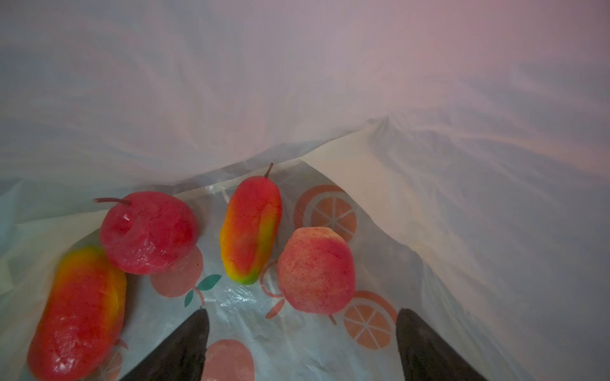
the pink-red fruit distance from fingertips: 5 cm
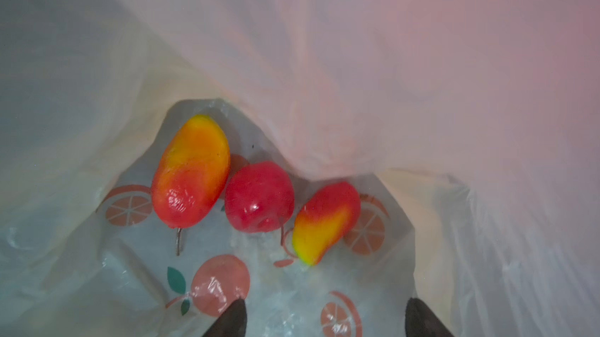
the red fruit distance from fingertips: 12 cm
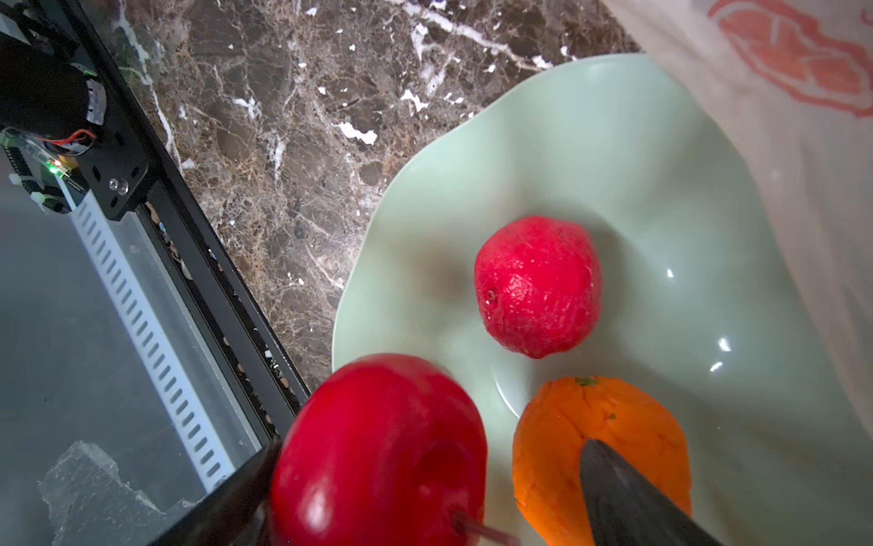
the pale green wavy dish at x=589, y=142 distance from fingertips: 12 cm
